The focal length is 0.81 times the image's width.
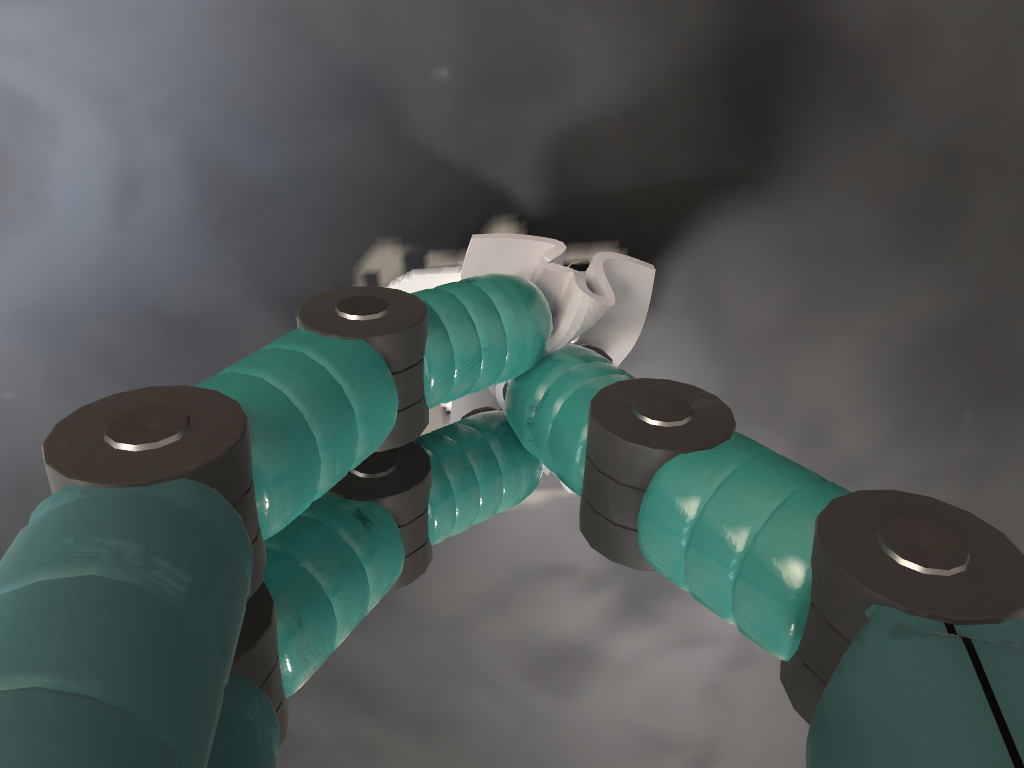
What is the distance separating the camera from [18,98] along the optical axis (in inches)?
4.58

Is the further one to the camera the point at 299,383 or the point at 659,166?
the point at 659,166

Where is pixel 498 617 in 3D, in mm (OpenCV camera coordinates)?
(-3, 45, 163)

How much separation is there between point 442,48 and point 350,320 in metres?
0.041

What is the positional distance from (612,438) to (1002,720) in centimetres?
4.9

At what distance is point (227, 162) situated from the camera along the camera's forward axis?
121mm

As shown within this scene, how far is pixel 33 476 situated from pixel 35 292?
0.036 meters

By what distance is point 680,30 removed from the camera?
0.112 metres

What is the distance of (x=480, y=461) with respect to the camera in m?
0.121

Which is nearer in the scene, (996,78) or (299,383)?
(299,383)

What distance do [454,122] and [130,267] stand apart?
0.180 ft

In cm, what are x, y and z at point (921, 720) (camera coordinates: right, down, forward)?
(3.1, 2.6, 6.4)

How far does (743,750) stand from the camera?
0.182 meters

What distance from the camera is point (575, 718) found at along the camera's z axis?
177mm

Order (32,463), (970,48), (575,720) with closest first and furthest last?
(970,48) < (32,463) < (575,720)

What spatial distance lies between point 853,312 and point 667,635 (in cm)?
7.3

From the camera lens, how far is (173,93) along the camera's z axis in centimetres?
11.6

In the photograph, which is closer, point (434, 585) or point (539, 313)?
point (539, 313)

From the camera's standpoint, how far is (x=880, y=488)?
148 millimetres

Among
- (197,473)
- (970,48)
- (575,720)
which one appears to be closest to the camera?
(197,473)

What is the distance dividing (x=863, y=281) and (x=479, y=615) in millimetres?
92

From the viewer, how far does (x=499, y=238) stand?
0.124 m

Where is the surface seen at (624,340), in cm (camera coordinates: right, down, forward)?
(1.8, -0.7, 13.2)
